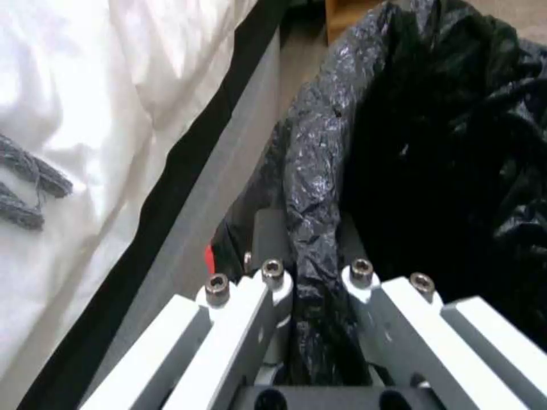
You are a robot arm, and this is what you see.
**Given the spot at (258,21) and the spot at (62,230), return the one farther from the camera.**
Of the spot at (258,21) and the spot at (62,230), the one sitting further away is the spot at (258,21).

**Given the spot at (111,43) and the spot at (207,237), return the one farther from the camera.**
Of the spot at (111,43) and the spot at (207,237), the one sitting further away is the spot at (207,237).

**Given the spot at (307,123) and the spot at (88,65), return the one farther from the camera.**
Of the spot at (307,123) and the spot at (88,65), the one sitting further away is the spot at (88,65).

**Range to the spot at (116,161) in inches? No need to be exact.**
Measured from the camera, the spot at (116,161) is 11 inches away.

